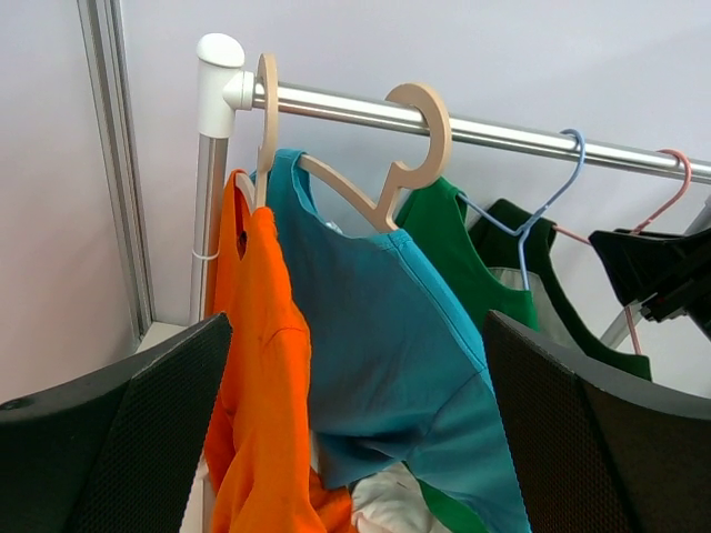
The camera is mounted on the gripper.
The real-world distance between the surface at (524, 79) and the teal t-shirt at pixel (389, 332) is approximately 36.4 centimeters.
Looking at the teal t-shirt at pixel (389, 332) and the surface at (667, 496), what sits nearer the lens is the surface at (667, 496).
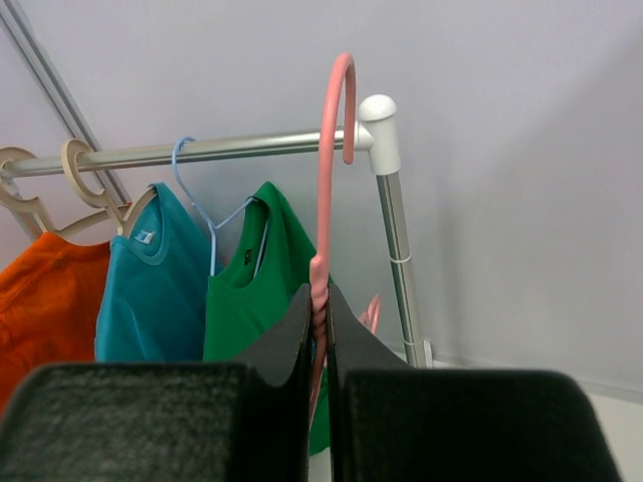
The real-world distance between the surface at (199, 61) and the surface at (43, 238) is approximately 32.0 centimeters.
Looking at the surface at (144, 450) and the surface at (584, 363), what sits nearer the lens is the surface at (144, 450).
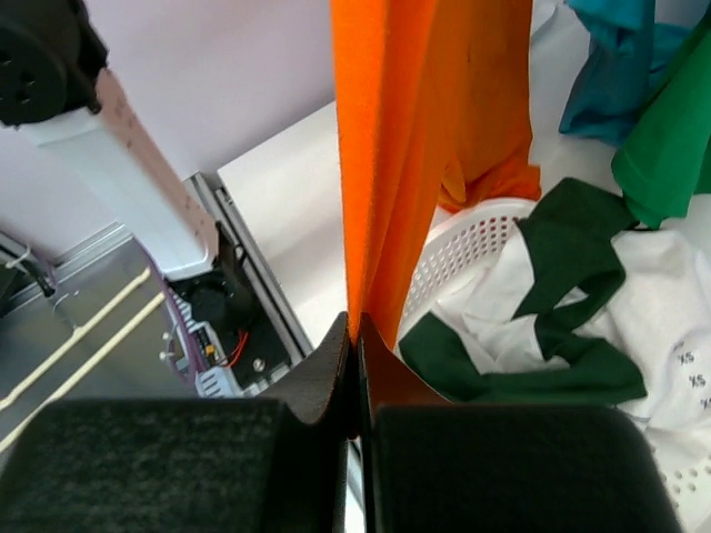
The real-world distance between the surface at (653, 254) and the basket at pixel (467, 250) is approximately 18.0 centimeters.
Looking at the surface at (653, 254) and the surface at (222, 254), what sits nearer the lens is the surface at (653, 254).
